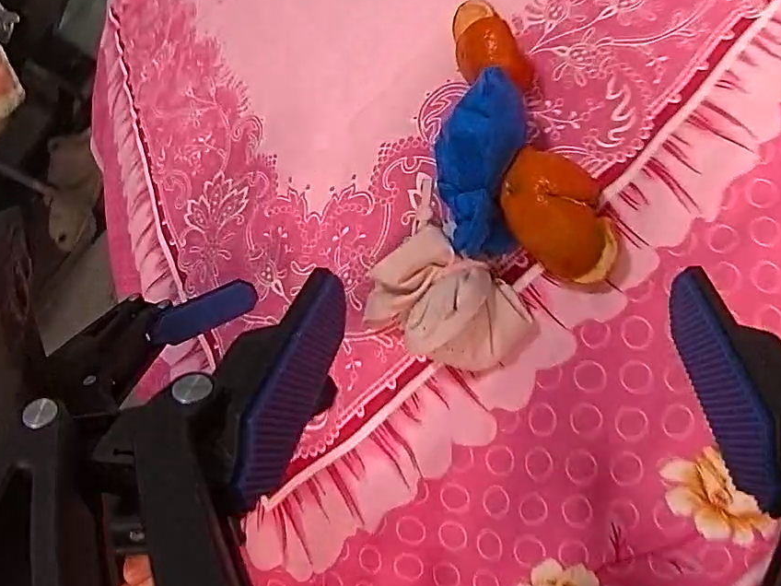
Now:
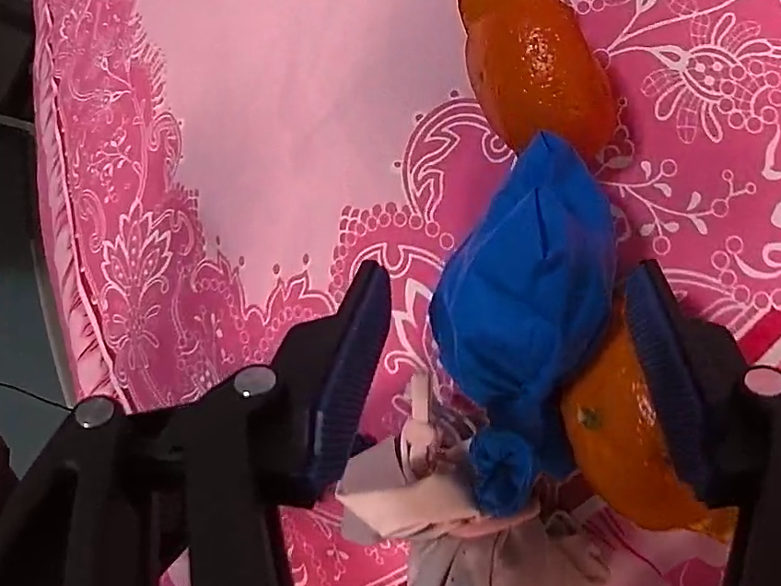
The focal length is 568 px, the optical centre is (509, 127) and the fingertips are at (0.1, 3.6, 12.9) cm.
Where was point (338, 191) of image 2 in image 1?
[378, 136]
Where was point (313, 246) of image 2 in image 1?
[360, 168]
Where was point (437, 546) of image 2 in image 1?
[427, 287]
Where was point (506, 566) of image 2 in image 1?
[465, 284]
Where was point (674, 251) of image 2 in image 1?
[562, 138]
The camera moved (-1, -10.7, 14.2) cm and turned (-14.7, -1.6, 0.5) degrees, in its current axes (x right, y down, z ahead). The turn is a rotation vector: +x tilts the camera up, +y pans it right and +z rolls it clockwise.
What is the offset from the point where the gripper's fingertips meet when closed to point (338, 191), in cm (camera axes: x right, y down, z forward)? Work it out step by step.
Same point in image 1: (378, 136)
Lens distortion: small
With the camera's turn undone = (378, 136) rotated by (14.7, 1.6, -0.5) degrees = (391, -11)
Parallax in y = -11 - 191 = -202 px
Pixels from centre = -11 - 127 = -138 px
Depth = (focal length * move down - pixels from centre * move ahead) / parallax = (568 * (-10.7) - (-138) * 14.2) / (-202) = (-6077.6 - (-1959.6)) / (-202) = -4118 / (-202) = 20.4 cm
Right of the camera ~ -6.4 cm
Down from the camera ~ 2.4 cm
From the fingertips = (right, down, depth) - fingertips = (-6.4, 2.4, 20.4) - (0.1, 3.6, 12.9) = (-6.5, -1.2, 7.5) cm
Between the fingers? no
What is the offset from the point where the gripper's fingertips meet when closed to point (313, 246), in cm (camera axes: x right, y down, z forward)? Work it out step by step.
Same point in image 1: (360, 168)
Lens distortion: small
With the camera's turn undone = (360, 168) rotated by (14.7, 1.6, -0.5) degrees = (375, 22)
Parallax in y = 22 - 246 = -224 px
Pixels from centre = 22 - 127 = -105 px
Depth = (focal length * move down - pixels from centre * move ahead) / parallax = (568 * (-10.7) - (-105) * 14.2) / (-224) = (-6077.6 - (-1491)) / (-224) = -4586.6 / (-224) = 20.5 cm
Right of the camera ~ -7.5 cm
Down from the camera ~ 4.5 cm
From the fingertips = (right, down, depth) - fingertips = (-7.5, 4.5, 20.5) - (0.1, 3.6, 12.9) = (-7.6, 0.9, 7.6) cm
Between the fingers? no
